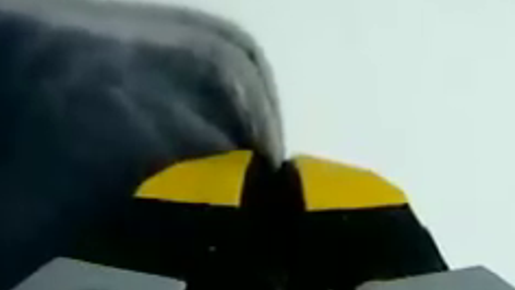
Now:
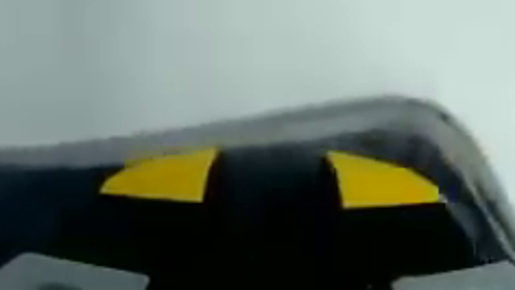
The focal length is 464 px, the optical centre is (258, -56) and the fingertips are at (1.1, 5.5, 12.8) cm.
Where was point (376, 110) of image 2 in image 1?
[187, 25]
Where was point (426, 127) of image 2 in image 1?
[235, 67]
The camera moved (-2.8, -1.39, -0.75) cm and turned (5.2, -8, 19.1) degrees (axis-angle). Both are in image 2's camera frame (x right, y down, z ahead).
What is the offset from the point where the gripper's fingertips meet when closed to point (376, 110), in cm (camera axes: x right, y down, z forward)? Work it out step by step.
Match in image 1: (187, 25)
Lens distortion: too large to triangulate
Estimated depth ≈ 15.0 cm
Right of the camera ≈ 4.1 cm
Down from the camera ≈ 5.8 cm
Offset = (right, down, depth) - fingertips = (4.1, 5.8, 15.0) - (1.1, 5.5, 12.8) = (3.0, 0.3, 2.2) cm
If I closed now, would that point be between the fingertips? no
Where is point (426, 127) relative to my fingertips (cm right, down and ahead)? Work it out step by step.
Match in image 1: (235, 67)
Lens distortion: too large to triangulate
Estimated depth ≈ 14.3 cm
Right of the camera ≈ 5.8 cm
Down from the camera ≈ 6.3 cm
Offset = (right, down, depth) - fingertips = (5.8, 6.3, 14.3) - (1.1, 5.5, 12.8) = (4.7, 0.8, 1.5) cm
If I closed now, would that point be between the fingertips? no
